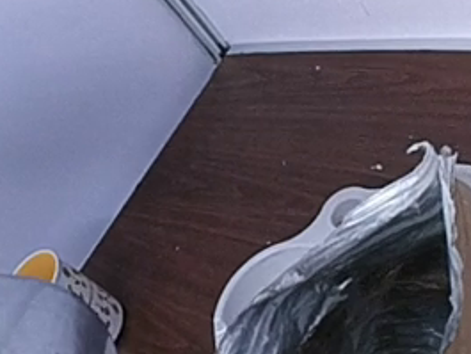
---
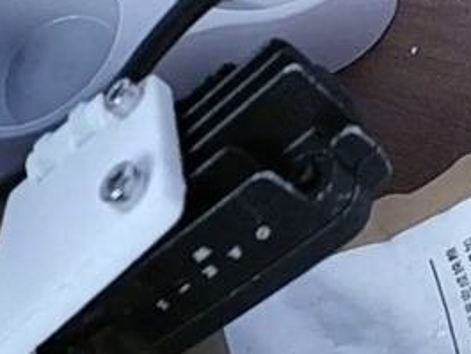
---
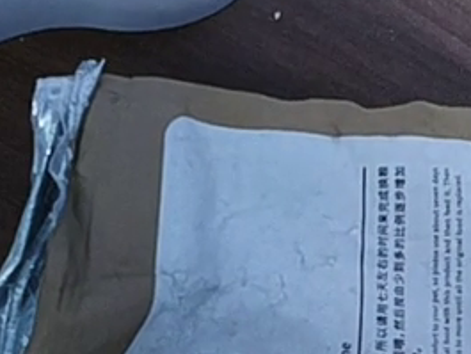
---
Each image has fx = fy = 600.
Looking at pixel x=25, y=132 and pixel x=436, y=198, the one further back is pixel x=25, y=132.
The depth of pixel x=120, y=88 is 17.9 centimeters.
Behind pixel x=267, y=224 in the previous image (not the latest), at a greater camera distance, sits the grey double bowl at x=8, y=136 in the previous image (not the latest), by 23.6 centimeters.
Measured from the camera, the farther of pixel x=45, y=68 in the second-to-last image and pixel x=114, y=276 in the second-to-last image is pixel x=45, y=68 in the second-to-last image.
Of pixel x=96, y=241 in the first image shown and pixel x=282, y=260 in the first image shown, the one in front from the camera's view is pixel x=282, y=260 in the first image shown.
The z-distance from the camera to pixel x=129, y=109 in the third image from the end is 89.4 centimeters.
